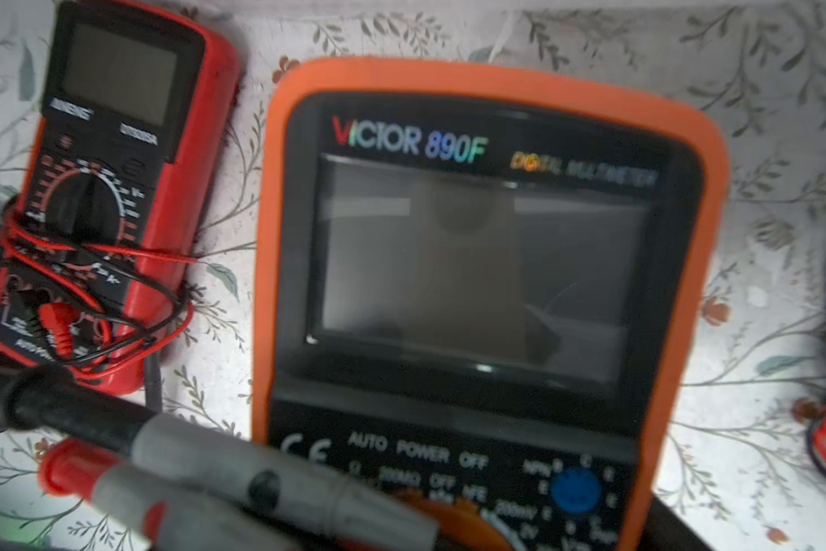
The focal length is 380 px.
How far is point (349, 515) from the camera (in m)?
0.061
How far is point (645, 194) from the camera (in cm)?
6.6
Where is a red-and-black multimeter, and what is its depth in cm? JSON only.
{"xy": [141, 81], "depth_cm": 18.9}
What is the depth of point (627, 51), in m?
0.182
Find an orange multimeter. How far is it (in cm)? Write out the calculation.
Location: (491, 210)
Endpoints: (257, 264), (683, 365)
Span in pixels = sqrt((683 - 257)^2 + (365 - 264)^2) = 438 px
True span: about 7.9 cm
Depth = focal length * true span / span in pixels = 380 * 7.9 / 438 = 6.9 cm
